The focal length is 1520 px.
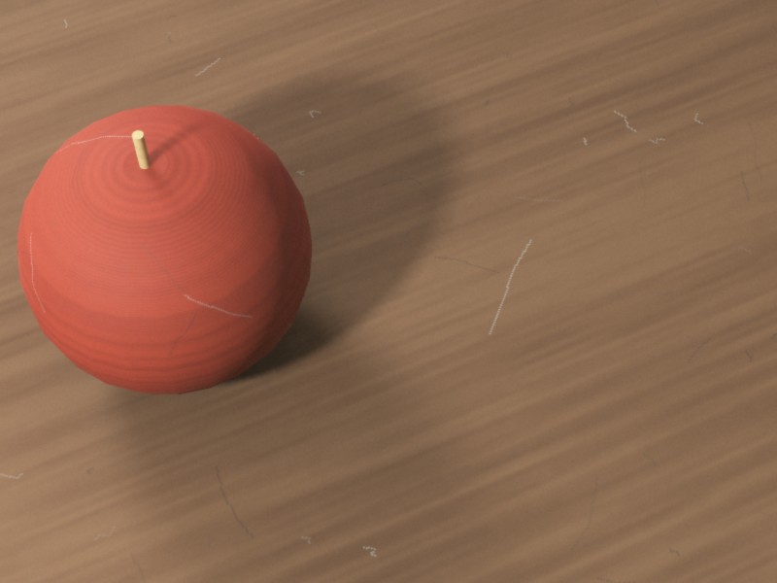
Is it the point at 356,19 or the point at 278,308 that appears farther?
the point at 356,19

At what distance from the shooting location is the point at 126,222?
331 millimetres

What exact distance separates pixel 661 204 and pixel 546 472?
8.8 centimetres

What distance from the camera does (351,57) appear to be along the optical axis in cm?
44.2

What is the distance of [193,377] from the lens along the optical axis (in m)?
0.349

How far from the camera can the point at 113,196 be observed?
334mm

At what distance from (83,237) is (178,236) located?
0.84 inches

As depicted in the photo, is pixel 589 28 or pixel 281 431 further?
pixel 589 28

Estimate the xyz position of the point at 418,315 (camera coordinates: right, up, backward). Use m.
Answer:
(0.008, -0.006, -0.390)

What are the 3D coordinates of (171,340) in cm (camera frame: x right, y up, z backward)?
(-4.8, -1.1, -33.7)

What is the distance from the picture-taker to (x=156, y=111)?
353 mm

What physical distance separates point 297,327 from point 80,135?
7.6cm

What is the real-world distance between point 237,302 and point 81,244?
37 millimetres

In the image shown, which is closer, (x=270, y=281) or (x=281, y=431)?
(x=270, y=281)

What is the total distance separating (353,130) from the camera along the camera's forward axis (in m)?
0.426

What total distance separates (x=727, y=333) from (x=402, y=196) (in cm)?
9.4

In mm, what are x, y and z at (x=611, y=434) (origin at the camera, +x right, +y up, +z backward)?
(54, -35, -369)

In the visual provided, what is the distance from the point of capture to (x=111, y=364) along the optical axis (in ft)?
1.131

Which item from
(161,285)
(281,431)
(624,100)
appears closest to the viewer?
(161,285)

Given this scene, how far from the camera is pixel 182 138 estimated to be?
0.344 m

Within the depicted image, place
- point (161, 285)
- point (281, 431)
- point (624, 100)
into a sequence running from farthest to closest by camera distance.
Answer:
1. point (624, 100)
2. point (281, 431)
3. point (161, 285)

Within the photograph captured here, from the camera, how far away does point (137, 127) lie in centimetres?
34.6

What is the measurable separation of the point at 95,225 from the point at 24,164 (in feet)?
0.325
